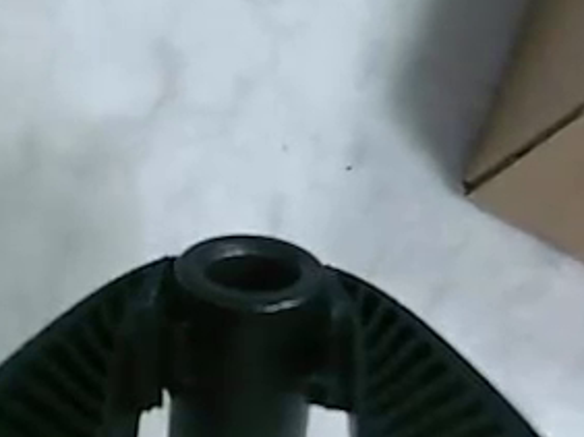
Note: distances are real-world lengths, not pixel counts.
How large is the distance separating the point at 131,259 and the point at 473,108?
8.0cm

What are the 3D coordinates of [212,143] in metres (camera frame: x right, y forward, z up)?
(-0.016, 0.184, 0.015)

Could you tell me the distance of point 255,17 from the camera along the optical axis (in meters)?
0.195

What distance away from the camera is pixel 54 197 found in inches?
6.85

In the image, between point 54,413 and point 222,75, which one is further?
point 222,75

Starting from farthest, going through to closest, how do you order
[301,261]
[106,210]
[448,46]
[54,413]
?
[448,46] > [106,210] > [301,261] > [54,413]

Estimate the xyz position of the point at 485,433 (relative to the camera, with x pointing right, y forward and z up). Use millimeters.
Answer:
(20, 99, -22)

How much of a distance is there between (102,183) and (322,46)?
0.055 metres

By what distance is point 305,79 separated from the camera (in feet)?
0.635

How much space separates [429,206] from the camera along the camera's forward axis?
191 millimetres

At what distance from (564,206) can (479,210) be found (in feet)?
0.063

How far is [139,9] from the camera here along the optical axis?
0.190m

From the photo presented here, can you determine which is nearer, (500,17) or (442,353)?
(442,353)

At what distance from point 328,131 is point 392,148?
1.4 centimetres

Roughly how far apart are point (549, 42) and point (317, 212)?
5.8cm

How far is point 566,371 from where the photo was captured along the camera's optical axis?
7.36 inches

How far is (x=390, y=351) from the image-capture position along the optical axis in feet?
0.373

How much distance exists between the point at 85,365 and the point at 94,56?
0.090 meters

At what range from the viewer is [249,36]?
0.194m

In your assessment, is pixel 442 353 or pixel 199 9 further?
pixel 199 9

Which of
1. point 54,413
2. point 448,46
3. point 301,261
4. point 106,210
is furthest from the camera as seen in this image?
point 448,46

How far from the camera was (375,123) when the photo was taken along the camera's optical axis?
0.194 meters

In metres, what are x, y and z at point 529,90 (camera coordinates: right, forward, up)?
(0.047, 0.183, 0.025)
